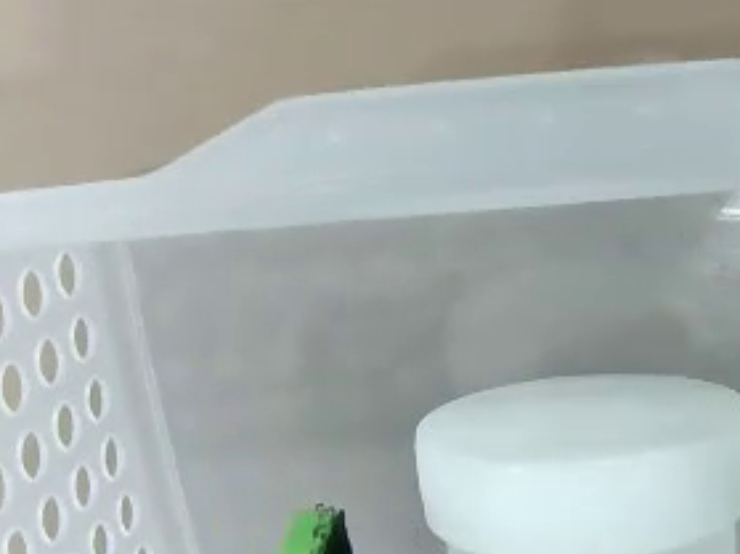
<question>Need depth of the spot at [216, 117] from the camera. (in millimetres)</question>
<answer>167 mm.</answer>
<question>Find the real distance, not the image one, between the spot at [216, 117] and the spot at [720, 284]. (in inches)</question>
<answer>3.7 in.</answer>
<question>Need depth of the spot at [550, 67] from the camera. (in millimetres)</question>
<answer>155 mm.</answer>
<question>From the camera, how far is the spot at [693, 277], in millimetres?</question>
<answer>160 mm.</answer>
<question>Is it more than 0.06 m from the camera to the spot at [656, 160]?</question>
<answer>Yes.</answer>
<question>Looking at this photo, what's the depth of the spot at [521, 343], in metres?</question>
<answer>0.169 m.</answer>
